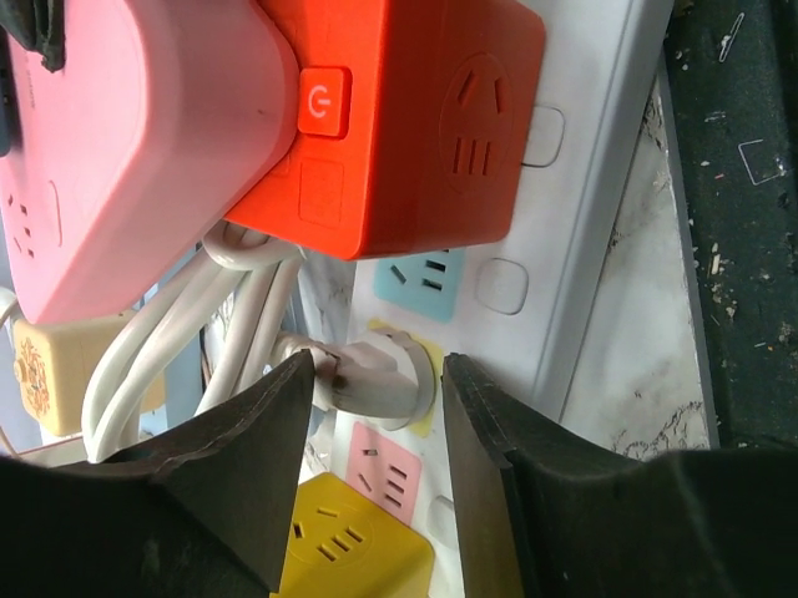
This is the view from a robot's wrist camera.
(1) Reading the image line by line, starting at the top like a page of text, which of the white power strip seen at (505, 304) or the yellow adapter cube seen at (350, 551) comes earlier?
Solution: the white power strip
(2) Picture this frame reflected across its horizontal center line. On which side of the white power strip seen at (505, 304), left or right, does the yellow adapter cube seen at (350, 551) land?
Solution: left
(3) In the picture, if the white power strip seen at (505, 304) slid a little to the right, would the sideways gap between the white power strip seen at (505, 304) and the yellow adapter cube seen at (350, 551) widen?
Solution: yes
